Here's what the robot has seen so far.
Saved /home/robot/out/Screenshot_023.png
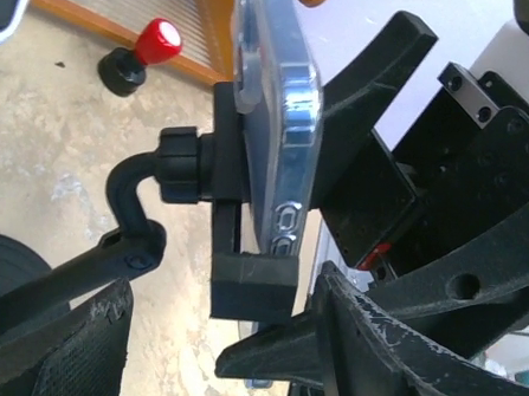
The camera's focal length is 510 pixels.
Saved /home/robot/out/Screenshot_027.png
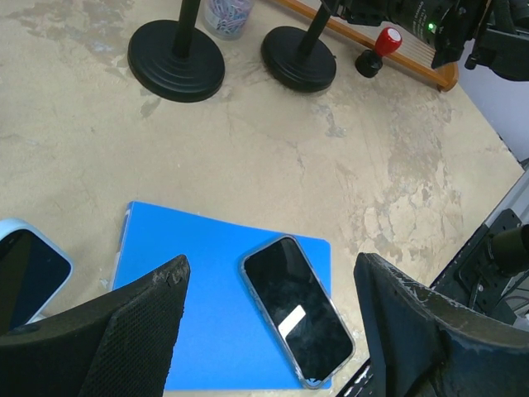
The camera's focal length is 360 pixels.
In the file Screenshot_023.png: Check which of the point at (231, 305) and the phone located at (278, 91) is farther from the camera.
The point at (231, 305).
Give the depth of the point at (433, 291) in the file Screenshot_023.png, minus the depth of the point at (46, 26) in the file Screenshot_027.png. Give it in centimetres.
-25.3 cm.
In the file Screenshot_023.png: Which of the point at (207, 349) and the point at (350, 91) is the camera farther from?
The point at (207, 349).
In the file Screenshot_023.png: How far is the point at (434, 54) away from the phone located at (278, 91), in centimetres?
61.7 cm.
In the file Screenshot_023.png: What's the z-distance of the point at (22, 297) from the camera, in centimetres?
25.3 cm.
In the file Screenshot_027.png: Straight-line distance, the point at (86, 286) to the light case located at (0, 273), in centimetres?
10.5 cm.
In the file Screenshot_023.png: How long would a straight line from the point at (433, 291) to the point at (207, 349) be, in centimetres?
30.8 cm.
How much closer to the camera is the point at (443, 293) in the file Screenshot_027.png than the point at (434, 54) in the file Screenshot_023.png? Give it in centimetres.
21.3 cm.
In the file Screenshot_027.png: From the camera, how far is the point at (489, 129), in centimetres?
64.9 cm.
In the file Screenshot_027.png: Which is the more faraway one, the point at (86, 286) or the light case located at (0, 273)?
The point at (86, 286).
